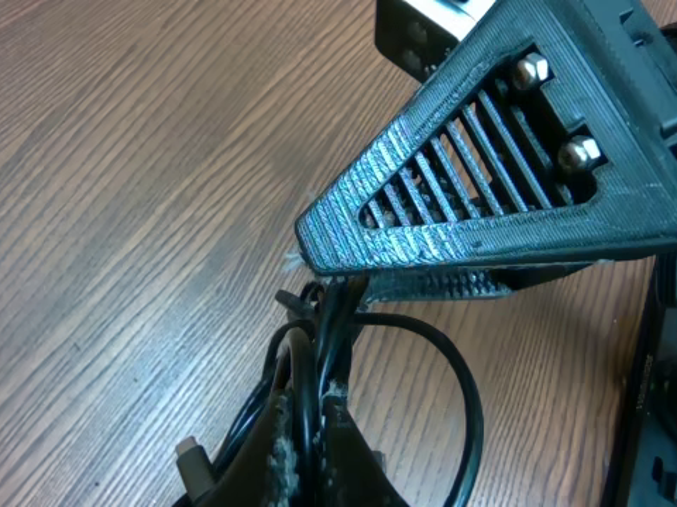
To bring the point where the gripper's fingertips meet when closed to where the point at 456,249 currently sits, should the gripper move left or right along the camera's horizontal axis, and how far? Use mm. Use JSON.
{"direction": "right", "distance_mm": 32}

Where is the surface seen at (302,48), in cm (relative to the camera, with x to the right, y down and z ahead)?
(-3.4, -19.3, 43.0)

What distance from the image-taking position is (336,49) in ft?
1.437

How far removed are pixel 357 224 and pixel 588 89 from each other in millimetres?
57

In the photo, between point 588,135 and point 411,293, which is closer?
point 588,135

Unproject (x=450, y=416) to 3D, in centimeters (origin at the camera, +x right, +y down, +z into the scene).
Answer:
(7.6, 11.1, 31.6)

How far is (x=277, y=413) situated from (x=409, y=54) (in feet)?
0.533

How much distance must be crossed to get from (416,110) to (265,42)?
1.202 ft

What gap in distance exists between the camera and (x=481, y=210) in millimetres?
108

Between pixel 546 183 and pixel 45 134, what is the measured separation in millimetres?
366

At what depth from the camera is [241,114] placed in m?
0.384

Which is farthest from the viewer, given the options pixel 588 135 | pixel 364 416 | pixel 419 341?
pixel 419 341

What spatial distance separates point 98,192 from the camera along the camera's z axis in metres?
0.329

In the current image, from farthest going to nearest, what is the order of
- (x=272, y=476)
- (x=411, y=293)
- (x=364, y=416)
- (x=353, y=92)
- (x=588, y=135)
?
(x=353, y=92)
(x=364, y=416)
(x=411, y=293)
(x=588, y=135)
(x=272, y=476)

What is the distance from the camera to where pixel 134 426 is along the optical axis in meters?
0.272

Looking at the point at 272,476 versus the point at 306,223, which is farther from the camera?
the point at 306,223

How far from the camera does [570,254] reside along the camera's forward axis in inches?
3.87

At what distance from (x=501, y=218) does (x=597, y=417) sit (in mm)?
309

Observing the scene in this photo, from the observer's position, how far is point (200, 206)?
1.120 ft

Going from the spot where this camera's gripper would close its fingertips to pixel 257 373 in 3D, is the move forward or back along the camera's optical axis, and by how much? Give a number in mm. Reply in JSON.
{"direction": "forward", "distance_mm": 205}

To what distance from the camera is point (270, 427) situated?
0.075 m

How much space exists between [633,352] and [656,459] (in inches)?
3.42

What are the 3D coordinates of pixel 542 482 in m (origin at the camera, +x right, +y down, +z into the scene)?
(0.136, 0.153, 0.311)

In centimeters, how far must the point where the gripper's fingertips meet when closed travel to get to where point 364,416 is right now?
22.2

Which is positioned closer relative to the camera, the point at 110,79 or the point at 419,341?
the point at 419,341

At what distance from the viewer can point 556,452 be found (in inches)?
12.65

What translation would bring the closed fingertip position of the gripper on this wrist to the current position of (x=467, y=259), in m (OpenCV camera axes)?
(0.034, -0.032, 0.009)
